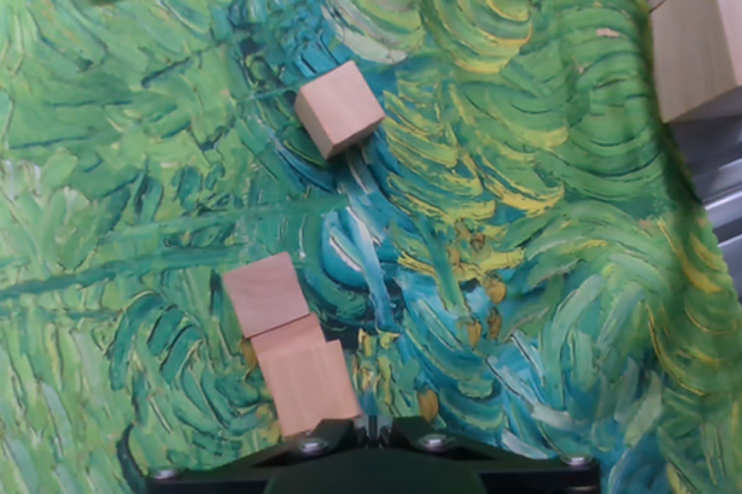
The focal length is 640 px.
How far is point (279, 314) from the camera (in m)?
0.28
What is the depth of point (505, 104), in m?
0.34
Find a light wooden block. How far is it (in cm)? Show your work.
Position in the image: (306, 375)
Endpoints: (273, 397), (348, 374)
Apparent size = √((348 - 273)² + (397 - 374)²) = 78 px
True size ≈ 3.3 cm
Distance = focal length × true size / apparent size = 640 × 3.3 / 78 = 27.1 cm
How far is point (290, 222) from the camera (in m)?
0.31
